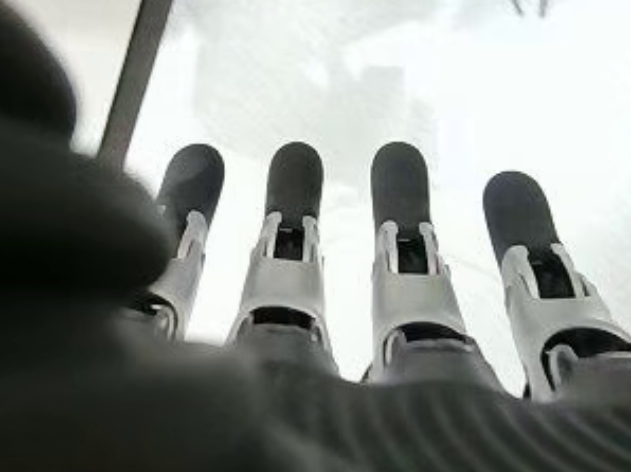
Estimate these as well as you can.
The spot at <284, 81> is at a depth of forty-nine centimetres.
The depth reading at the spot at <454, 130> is forty-eight centimetres.
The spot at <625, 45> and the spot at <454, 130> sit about thirteen centimetres from each other.
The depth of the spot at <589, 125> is forty-six centimetres.
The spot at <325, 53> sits forty-eight centimetres from the camera.
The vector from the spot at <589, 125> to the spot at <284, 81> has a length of twenty-three centimetres.
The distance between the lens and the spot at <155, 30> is forty-nine centimetres.
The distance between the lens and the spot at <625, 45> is forty-three centimetres.
